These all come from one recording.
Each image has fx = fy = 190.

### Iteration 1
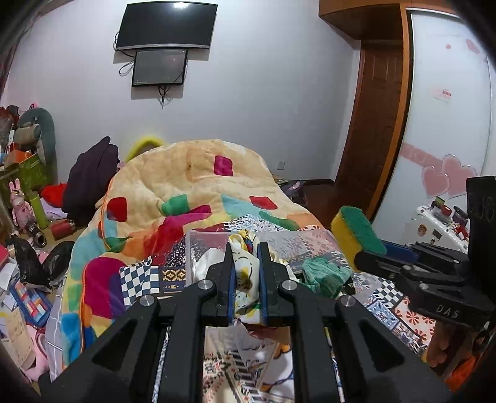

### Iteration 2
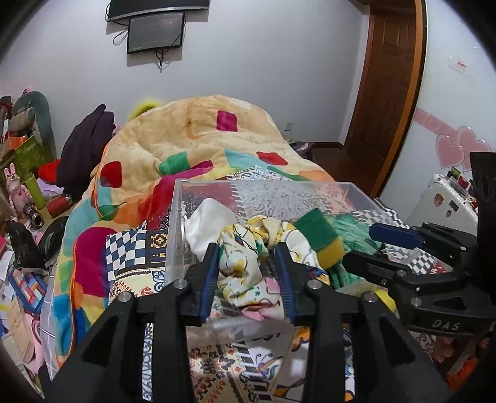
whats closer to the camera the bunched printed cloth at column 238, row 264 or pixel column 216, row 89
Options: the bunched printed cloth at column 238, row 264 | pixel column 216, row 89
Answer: the bunched printed cloth at column 238, row 264
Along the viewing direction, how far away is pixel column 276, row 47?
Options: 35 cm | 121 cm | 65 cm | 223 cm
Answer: 121 cm
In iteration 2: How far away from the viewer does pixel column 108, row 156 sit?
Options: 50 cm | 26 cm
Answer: 50 cm
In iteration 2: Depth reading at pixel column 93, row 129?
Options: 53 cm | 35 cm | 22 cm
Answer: 53 cm
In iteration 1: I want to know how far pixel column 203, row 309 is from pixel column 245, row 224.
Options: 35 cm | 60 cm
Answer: 35 cm
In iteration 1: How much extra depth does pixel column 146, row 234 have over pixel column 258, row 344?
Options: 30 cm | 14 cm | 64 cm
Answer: 30 cm
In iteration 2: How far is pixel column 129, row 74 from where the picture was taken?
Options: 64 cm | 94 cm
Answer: 94 cm
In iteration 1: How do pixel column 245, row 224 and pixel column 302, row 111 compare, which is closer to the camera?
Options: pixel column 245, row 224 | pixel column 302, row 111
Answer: pixel column 245, row 224
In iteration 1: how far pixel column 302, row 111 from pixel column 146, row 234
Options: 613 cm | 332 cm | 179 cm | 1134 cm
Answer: 179 cm
